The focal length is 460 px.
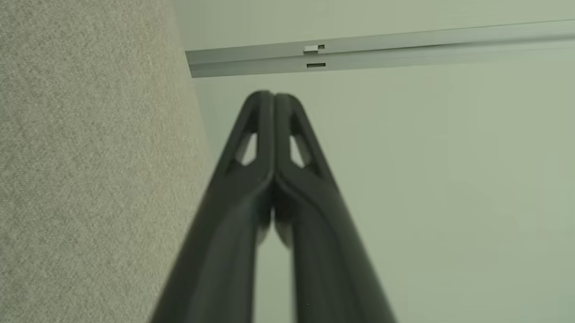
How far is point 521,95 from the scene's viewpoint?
0.726 meters

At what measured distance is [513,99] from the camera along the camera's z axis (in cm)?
73.2

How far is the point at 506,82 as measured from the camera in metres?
0.715

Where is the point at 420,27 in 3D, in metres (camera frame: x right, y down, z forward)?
(0.197, -0.200, 0.668)

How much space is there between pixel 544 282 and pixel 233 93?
769 millimetres

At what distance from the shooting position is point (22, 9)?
0.620 ft

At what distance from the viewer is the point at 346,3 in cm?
64.9

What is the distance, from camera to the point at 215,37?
70.2 cm

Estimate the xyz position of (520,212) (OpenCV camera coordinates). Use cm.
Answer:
(43.6, 9.2, 88.8)

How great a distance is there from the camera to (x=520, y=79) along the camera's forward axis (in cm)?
71.0

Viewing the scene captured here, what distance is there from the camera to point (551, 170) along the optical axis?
2.679ft

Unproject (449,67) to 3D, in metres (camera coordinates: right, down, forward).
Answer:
(0.251, -0.149, 0.710)

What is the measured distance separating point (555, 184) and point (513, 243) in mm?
166

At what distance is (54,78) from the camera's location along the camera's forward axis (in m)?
0.218
